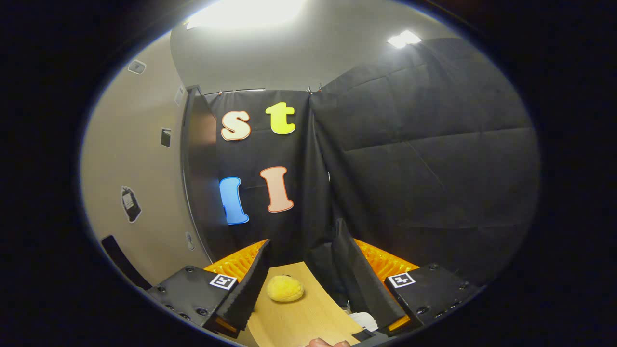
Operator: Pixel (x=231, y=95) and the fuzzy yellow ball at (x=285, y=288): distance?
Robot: ~1.283 metres
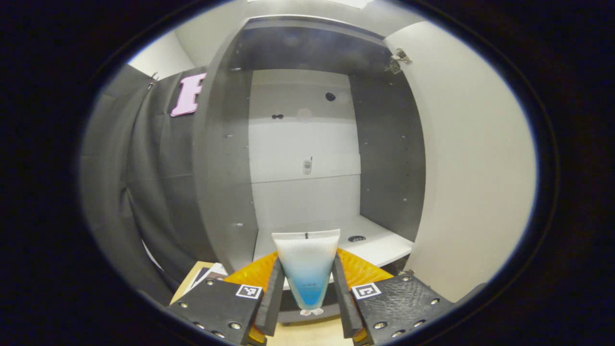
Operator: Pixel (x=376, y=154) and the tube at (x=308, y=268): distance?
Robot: ~0.413 metres
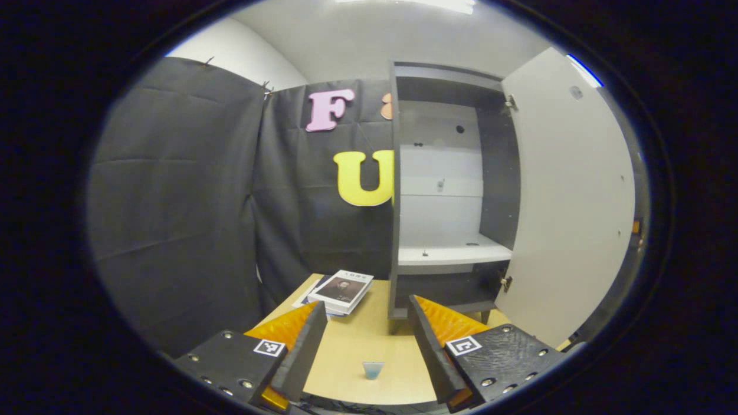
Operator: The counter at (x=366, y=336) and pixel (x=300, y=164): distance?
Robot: ~1.026 metres
